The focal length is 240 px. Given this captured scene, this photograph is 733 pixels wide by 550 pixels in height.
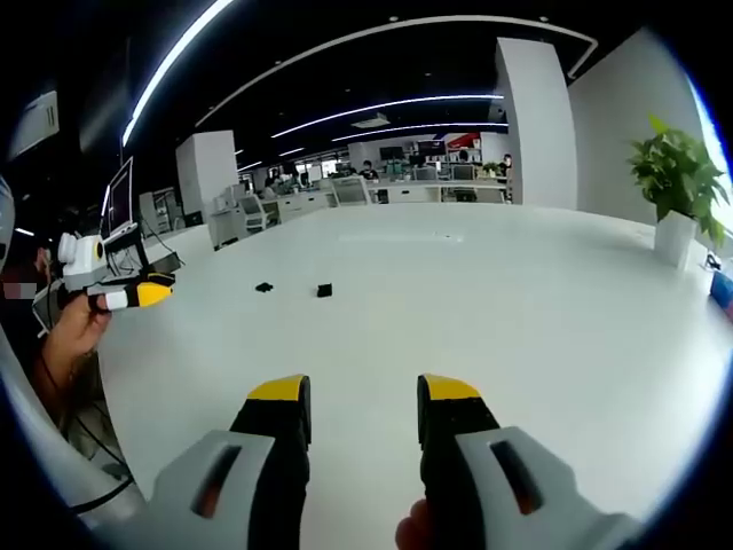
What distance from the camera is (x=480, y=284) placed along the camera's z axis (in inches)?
11.64

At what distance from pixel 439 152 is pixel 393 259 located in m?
4.669

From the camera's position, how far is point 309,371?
19.4cm

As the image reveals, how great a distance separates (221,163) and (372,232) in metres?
4.658

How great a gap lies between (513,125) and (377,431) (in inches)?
112.11

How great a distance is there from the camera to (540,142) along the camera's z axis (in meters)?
1.665

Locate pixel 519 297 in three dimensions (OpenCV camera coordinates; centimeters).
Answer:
(18.8, 3.2, 25.3)

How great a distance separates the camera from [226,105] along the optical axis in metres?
2.816

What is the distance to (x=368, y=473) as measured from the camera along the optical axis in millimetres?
104

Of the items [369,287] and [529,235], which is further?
[529,235]

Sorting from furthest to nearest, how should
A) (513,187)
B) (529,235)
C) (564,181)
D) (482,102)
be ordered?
(482,102) → (513,187) → (564,181) → (529,235)

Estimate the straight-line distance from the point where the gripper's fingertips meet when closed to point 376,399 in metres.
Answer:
0.051

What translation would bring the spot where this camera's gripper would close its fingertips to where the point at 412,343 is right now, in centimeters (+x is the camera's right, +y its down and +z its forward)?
(3.2, 1.1, 8.6)

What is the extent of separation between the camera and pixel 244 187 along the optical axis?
3.629 meters

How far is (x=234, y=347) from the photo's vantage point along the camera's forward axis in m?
0.229

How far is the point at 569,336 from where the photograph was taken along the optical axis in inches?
6.73

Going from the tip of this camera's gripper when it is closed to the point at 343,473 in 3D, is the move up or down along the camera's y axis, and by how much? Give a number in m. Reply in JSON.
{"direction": "down", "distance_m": 0.065}

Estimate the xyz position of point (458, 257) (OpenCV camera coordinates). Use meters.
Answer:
(0.158, -0.024, 0.393)

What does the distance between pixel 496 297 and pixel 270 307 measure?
29.2 cm

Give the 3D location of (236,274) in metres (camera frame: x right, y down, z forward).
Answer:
(-0.269, 0.007, 0.450)

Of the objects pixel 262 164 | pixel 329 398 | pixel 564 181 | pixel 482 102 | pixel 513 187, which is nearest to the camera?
pixel 329 398

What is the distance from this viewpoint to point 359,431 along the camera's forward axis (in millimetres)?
135

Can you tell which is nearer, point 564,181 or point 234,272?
point 234,272

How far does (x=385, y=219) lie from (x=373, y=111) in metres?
4.986

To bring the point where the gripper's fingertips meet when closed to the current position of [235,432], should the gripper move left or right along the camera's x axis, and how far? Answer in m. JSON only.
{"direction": "left", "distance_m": 0.055}

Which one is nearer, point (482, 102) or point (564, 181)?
point (564, 181)

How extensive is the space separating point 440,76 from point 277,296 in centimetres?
424.7
